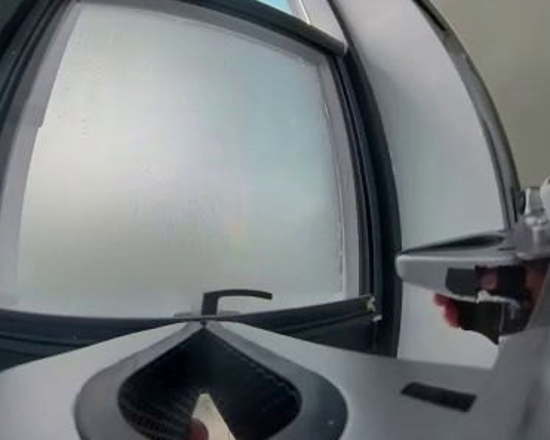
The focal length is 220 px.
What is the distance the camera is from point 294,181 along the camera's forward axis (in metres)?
0.562

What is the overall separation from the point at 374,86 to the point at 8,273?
39.63 inches

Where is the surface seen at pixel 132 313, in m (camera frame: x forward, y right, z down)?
(0.311, -0.233, 0.165)

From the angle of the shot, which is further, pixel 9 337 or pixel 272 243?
pixel 272 243

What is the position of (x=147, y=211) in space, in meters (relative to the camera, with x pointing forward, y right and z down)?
(0.349, -0.222, -0.016)

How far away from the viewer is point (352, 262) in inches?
23.62

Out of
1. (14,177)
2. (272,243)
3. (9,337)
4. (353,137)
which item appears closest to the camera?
(9,337)

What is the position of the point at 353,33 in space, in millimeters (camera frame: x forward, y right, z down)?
(694, 326, -653)

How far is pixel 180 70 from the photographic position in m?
0.422

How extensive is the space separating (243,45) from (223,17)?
9.8cm

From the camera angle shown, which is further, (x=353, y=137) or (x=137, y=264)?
(x=353, y=137)

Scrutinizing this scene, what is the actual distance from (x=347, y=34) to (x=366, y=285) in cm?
81.3

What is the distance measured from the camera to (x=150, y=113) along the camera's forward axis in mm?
371

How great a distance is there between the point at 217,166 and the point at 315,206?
0.273 metres

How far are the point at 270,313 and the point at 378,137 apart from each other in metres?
0.536

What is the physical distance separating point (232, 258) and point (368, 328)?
0.391 metres

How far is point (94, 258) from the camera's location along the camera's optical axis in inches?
11.18

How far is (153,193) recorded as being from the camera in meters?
0.359

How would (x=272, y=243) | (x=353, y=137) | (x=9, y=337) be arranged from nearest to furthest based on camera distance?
(x=9, y=337) < (x=272, y=243) < (x=353, y=137)

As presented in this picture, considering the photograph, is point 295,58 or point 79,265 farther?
point 295,58

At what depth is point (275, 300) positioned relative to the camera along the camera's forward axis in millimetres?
483

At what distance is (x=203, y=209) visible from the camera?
415 mm

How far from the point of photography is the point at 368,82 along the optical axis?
65.9 cm
